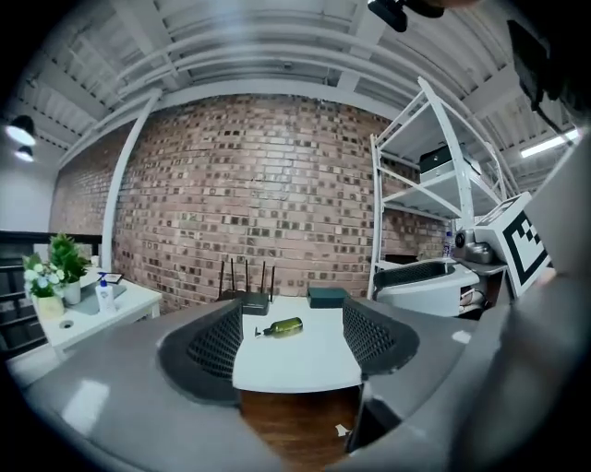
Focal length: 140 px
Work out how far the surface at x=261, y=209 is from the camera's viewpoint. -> Estimated at 84.3 centimetres.
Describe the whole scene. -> A green bottle lies on a white table in front of a brick wall, with a dark rack and a dark green box behind it. Potted plants and a white pump bottle sit on a white surface to the left, and white metal shelving stands to the right. Two dark, textured gripper fingers reach in from the sides.
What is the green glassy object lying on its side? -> A bottle
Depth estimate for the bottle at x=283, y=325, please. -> Looks like 44.8 centimetres.
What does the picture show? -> A wide fisheye view of a gripper facing a white table with a green bottle lying on it, in a room with a brick wall.
